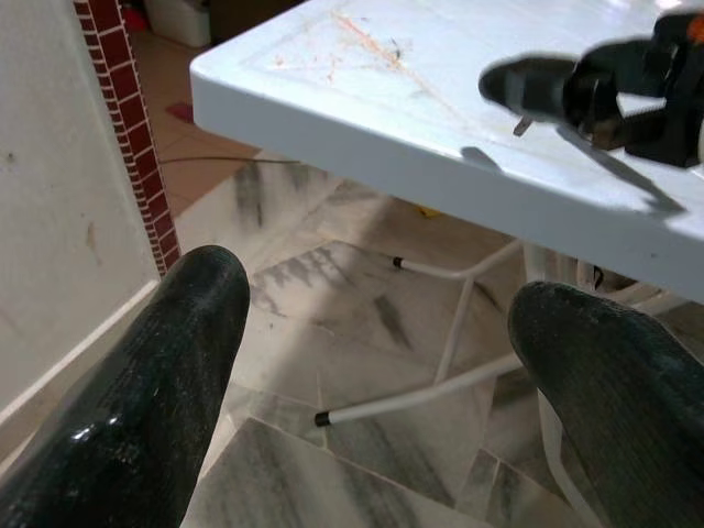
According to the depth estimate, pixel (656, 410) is 6.1 centimetres from the camera.
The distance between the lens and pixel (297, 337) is 97.8 centimetres.
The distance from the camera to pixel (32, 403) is 77.4 centimetres.
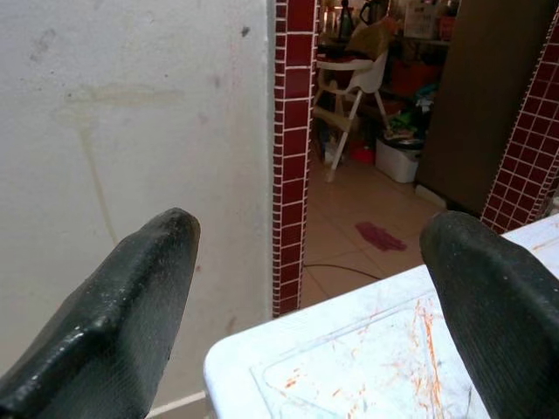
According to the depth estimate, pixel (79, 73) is 47.6 centimetres from the camera.
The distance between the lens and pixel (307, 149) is 63.6 centimetres.
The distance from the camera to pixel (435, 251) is 9.3 centimetres.
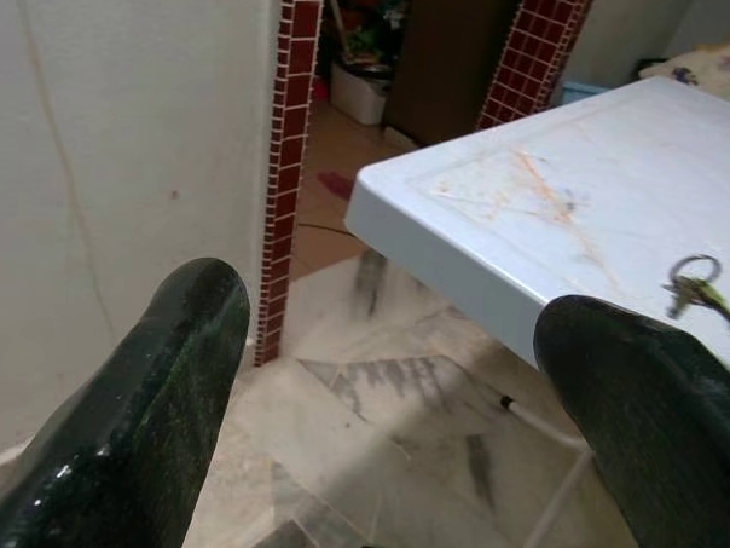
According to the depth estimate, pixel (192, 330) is 7.3 centimetres from the camera.
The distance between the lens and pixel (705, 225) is 40.8 centimetres.
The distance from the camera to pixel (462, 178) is 37.9 centimetres.
